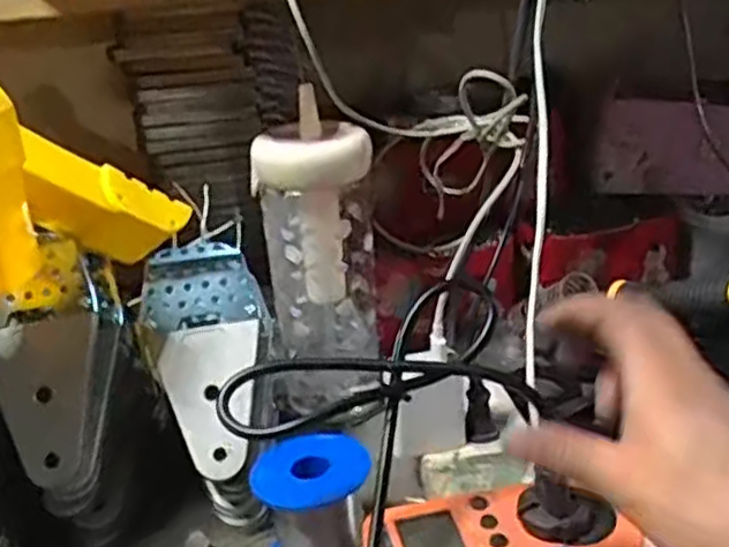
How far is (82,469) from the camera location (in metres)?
0.476

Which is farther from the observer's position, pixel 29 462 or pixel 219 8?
pixel 219 8

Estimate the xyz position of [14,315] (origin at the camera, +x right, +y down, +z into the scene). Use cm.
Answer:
(-21.5, 2.6, 49.8)

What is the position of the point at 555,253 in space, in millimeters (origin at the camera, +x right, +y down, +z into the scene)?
(174, -18, 719)

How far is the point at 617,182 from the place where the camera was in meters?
0.802

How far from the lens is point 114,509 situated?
512 mm

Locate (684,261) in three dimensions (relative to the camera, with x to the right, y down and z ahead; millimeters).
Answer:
(309, -12, 756)

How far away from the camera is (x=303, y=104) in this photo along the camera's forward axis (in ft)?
1.885

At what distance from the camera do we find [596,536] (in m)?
0.374

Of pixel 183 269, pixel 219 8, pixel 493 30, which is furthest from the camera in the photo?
pixel 493 30

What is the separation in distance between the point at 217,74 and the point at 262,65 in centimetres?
5.6

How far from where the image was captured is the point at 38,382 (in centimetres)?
47.7

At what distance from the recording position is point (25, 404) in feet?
1.550

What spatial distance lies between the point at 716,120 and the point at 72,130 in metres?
0.705

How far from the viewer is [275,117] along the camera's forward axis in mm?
841

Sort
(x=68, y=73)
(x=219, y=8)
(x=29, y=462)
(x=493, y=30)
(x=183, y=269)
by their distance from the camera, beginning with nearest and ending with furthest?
1. (x=29, y=462)
2. (x=183, y=269)
3. (x=219, y=8)
4. (x=68, y=73)
5. (x=493, y=30)

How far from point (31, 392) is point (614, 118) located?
63.6cm

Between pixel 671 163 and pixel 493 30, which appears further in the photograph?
pixel 493 30

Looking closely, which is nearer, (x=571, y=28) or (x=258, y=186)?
(x=258, y=186)

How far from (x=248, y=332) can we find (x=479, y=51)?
65.8cm

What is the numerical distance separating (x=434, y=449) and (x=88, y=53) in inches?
23.06

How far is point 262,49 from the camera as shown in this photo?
81.7 centimetres

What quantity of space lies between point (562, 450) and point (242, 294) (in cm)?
26.9
